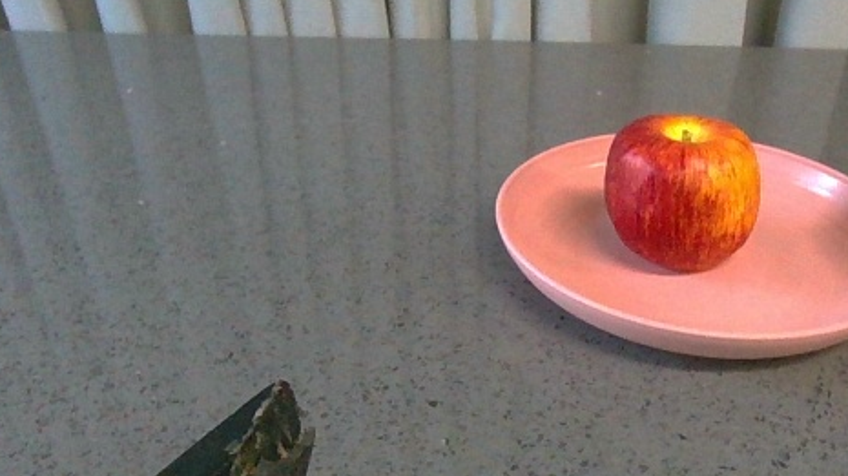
> How far ahead of your fingertips is the plate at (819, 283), counting only the way the gripper faces? I need it in cm.
That'd be 20.0 cm.
> Exercise: find the lateral displacement from the fingertips to the apple. I need it in cm.
I'd say 5.8 cm to the right.
> Is the plate positioned to the left or right of the gripper in this frame?
It's right for the plate.
